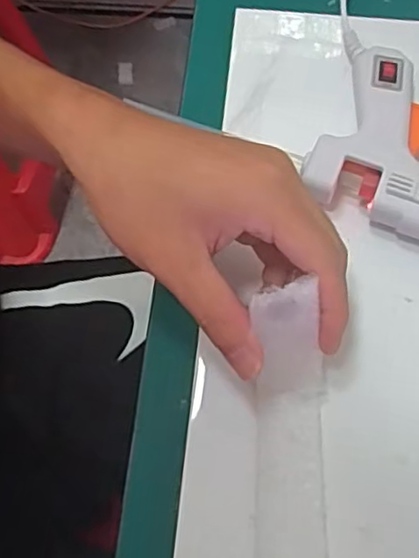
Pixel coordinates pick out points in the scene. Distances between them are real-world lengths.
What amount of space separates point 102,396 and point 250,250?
0.189 meters

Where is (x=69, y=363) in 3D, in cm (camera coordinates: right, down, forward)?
(-9.1, 5.5, 44.6)

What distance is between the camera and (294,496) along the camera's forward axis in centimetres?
27.2

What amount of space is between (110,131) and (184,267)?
0.215 ft

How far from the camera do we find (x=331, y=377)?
29.4cm

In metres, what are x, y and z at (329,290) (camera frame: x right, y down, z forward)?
(0.050, 0.004, 0.255)

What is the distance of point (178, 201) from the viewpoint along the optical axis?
24.9 centimetres

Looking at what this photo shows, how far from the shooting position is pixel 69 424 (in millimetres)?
446

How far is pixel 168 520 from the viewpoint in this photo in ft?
0.945

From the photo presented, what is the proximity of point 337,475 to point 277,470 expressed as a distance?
2.7 centimetres

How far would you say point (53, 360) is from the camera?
0.447m

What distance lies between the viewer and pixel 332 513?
27.0 cm

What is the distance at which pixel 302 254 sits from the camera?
246 mm

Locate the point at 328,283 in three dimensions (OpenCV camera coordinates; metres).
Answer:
(0.050, 0.001, 0.254)

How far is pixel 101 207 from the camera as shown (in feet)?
0.865

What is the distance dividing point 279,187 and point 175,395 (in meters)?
0.120

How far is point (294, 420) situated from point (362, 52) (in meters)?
0.215
